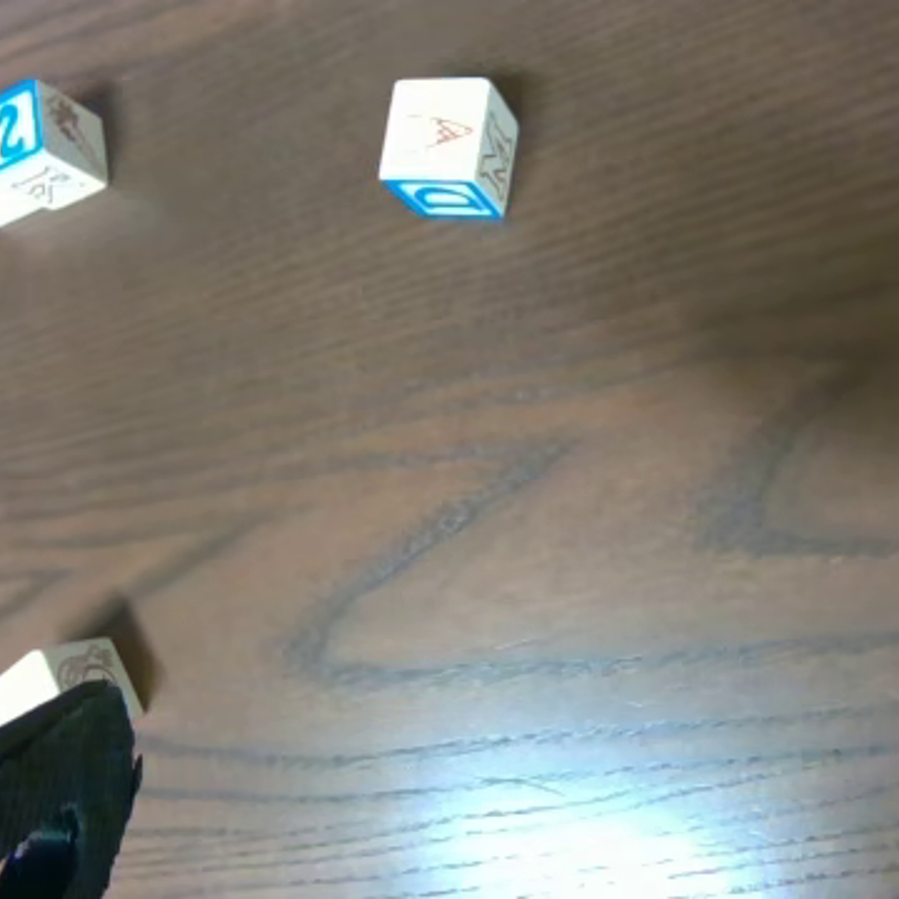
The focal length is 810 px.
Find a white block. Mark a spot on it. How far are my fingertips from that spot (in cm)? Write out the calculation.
Where the fingertips would meet: pixel (512, 743), depth ≈ 9.5 cm
White block: pixel (453, 123), depth ≈ 22.8 cm
Ahead = object depth - fingertip depth = 22.8 - 9.5 = 13.3 cm
Right of the fingertips ≈ -1.7 cm
Down from the fingertips ≈ -12.6 cm
Distance = √(ahead² + right² + down²) = √(13.3² + (-1.7)² + (-12.6)²) = 18.4 cm
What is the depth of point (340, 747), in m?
0.249
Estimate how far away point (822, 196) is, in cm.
22.1
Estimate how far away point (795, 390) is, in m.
0.218
